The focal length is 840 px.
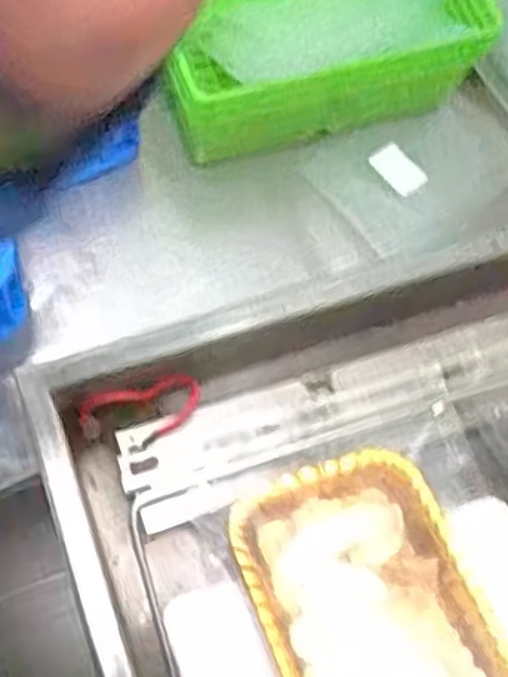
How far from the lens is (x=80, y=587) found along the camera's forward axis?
50.3 centimetres

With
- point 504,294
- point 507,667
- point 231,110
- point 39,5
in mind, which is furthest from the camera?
point 231,110

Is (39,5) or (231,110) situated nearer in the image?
(39,5)

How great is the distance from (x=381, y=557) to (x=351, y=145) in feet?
2.005

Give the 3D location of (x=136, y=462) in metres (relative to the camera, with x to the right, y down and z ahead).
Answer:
(-0.070, 0.075, 0.498)

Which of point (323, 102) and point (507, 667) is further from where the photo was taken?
point (323, 102)

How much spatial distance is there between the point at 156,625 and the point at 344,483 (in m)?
0.141

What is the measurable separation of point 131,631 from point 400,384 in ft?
0.736

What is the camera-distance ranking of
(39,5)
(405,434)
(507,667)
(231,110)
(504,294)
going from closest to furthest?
(39,5), (507,667), (405,434), (504,294), (231,110)

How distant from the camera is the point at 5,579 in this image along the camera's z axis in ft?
3.864

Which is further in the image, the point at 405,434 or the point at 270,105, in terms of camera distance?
the point at 270,105

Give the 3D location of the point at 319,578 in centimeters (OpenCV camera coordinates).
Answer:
(3.7, 13.7, 48.0)

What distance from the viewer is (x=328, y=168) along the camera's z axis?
3.221ft

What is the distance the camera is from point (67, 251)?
0.906 m

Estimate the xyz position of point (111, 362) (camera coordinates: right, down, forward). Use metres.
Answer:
(-0.085, 0.014, 0.498)

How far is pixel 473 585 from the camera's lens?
1.542 ft

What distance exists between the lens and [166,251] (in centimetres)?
94.7

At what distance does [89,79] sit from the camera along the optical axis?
178 mm

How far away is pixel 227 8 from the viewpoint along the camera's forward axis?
0.980 metres

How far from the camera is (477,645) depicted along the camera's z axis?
464mm

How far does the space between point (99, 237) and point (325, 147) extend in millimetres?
276

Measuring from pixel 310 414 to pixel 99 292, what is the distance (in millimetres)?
464

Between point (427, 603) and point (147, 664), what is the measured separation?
0.167 m
